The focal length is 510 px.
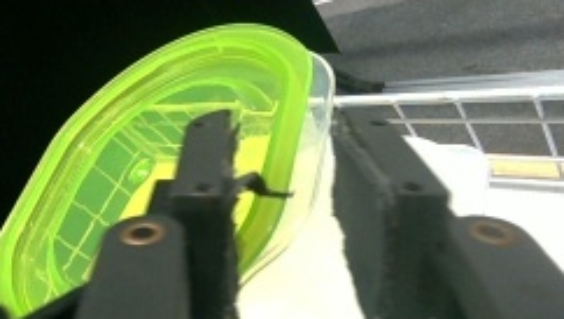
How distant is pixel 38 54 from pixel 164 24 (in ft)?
1.198

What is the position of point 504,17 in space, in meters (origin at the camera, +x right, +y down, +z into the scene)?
(0.622, -0.401, 1.444)

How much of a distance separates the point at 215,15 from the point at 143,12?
229 mm

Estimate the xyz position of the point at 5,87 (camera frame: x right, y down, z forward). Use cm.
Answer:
(-60.4, -15.7, 105.2)

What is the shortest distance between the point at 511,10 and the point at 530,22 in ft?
0.246

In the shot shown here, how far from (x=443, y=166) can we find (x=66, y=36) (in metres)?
1.175

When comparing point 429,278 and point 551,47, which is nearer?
point 429,278

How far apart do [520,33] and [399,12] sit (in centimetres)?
42.0

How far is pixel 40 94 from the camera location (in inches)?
43.91

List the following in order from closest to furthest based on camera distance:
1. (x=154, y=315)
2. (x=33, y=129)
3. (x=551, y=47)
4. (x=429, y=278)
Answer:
(x=154, y=315) → (x=429, y=278) → (x=33, y=129) → (x=551, y=47)

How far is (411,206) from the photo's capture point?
7.8cm

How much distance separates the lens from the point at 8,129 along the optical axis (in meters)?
1.068

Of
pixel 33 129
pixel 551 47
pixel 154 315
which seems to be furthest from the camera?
pixel 551 47

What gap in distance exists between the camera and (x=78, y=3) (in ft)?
3.813

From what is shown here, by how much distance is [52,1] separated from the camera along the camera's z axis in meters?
1.114

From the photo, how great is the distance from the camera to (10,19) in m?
1.045

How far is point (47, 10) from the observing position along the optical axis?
3.632 ft

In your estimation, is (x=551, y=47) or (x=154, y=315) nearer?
(x=154, y=315)

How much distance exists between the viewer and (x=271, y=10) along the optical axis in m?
1.408

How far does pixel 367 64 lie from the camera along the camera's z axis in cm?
163.0

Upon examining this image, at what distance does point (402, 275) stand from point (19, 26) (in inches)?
46.90

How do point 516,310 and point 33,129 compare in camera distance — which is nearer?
point 516,310

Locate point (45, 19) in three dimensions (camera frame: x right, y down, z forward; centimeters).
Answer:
(-54.5, -32.2, 110.6)
